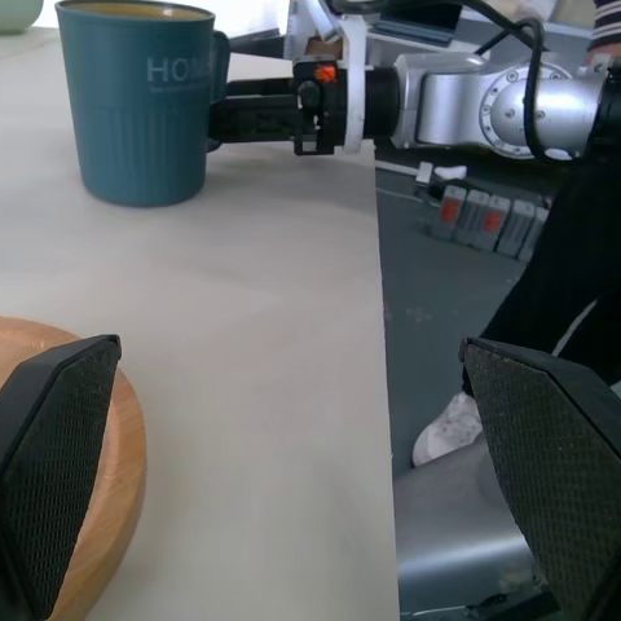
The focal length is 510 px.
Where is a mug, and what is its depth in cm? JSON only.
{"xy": [145, 64], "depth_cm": 23.8}
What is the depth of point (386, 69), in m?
0.331
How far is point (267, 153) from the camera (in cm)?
37.1
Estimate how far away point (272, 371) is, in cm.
19.7
